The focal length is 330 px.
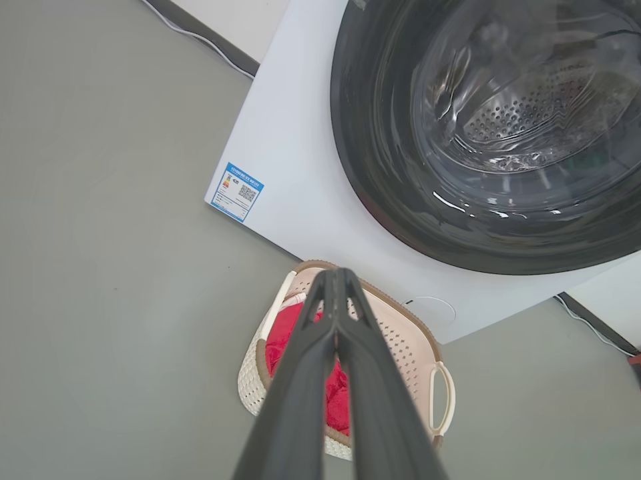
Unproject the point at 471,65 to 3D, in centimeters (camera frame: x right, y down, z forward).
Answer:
(20.3, -23.6, 43.1)

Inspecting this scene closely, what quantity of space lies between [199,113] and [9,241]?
1.733 feet

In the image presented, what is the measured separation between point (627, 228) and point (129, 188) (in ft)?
2.769

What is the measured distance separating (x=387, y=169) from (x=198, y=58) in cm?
82.7

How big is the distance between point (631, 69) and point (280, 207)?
1.832 ft

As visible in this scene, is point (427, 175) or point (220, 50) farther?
point (220, 50)

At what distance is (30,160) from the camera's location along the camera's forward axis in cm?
58.3

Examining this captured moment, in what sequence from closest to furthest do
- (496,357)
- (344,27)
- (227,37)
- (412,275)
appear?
(344,27)
(412,275)
(496,357)
(227,37)

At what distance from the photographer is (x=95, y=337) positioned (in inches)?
18.77

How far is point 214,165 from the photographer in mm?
801

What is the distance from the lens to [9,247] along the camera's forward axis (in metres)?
0.492

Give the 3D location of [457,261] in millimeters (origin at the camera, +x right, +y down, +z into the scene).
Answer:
(241, 36, 560)

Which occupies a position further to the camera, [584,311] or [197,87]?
[584,311]

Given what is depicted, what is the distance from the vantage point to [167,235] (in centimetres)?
63.3

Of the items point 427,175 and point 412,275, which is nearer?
point 427,175

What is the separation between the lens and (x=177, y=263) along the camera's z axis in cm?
61.1

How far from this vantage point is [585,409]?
1002 mm

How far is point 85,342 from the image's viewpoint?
46.7cm

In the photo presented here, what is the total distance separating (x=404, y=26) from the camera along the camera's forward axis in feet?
1.277

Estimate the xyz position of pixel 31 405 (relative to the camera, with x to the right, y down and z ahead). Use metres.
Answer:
(-0.359, 0.205, 0.399)

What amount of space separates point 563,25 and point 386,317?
484mm

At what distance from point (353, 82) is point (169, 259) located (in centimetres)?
43.6

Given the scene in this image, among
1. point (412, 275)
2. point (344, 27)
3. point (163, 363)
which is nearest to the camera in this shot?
point (344, 27)
